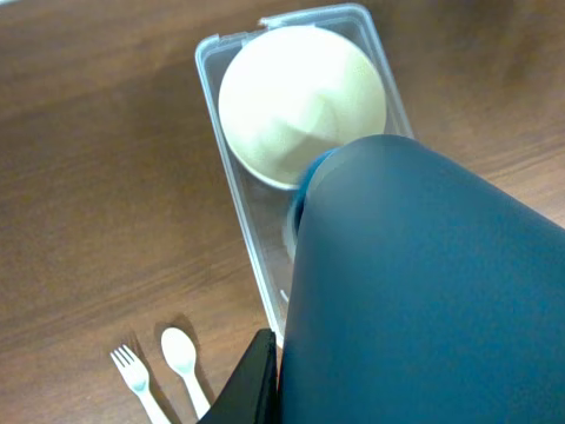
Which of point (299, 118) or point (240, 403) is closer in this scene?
point (240, 403)

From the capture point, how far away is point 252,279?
452mm

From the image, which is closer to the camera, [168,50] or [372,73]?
[372,73]

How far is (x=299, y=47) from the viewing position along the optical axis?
39.7cm

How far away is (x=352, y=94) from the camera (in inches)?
16.53

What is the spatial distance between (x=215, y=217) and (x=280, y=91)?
0.164 m

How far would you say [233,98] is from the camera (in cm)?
38.7

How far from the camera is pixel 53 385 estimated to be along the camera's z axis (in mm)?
430

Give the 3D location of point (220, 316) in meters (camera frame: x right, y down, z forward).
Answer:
(-0.072, 0.121, 0.445)

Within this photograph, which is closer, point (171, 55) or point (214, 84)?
point (214, 84)

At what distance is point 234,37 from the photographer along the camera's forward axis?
383 mm

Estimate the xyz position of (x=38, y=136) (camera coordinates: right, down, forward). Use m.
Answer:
(-0.297, -0.092, 0.465)

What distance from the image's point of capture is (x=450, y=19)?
50.3cm

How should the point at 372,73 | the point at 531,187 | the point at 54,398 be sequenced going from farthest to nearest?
the point at 531,187 → the point at 54,398 → the point at 372,73

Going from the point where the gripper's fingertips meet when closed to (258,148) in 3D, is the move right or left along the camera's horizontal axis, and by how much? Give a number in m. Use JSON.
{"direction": "left", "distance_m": 0.028}

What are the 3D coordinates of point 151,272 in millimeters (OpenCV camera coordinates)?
(-153, 71, 449)

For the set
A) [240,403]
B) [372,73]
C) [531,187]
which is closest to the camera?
[240,403]

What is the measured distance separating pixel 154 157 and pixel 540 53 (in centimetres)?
52.3

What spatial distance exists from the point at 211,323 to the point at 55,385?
0.608 feet

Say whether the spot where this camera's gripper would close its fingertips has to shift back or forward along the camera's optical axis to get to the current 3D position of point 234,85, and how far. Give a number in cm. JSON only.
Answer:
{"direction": "forward", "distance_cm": 29.1}

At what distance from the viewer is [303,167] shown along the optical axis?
443 millimetres

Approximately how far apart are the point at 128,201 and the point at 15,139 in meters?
0.159

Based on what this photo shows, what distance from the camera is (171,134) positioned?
0.471 metres

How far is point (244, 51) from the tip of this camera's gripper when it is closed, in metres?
0.348

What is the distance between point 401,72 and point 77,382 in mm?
540

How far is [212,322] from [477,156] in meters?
0.386

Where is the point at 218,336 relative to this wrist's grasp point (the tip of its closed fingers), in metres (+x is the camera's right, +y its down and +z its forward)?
(-0.075, 0.110, 0.347)
